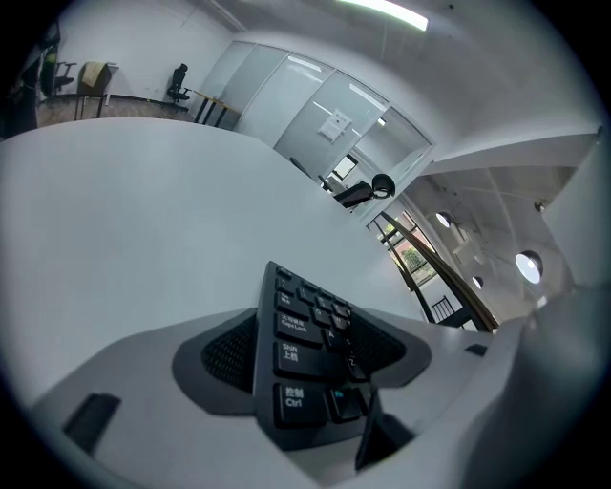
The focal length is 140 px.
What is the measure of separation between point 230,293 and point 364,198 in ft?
3.870

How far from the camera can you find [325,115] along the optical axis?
69.86 inches

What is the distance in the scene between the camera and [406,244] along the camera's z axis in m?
4.602

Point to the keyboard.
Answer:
(302, 359)

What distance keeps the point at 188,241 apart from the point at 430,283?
6183mm

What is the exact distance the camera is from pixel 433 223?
383.9cm

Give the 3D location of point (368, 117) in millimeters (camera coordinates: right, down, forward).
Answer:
(922, -1825, 1626)

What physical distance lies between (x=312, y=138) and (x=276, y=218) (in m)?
2.376

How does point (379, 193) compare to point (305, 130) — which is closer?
point (379, 193)

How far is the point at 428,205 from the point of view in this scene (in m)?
3.725

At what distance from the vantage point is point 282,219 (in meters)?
0.238

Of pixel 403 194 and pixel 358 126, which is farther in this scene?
pixel 403 194

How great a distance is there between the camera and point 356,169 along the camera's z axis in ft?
13.553

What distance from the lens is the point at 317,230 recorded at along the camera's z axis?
0.299m

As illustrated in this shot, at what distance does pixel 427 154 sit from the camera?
154.2cm

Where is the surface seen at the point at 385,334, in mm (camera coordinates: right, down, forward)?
(44, 51, 66)

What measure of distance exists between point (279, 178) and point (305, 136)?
2.200 metres

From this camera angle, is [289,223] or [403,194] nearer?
[289,223]
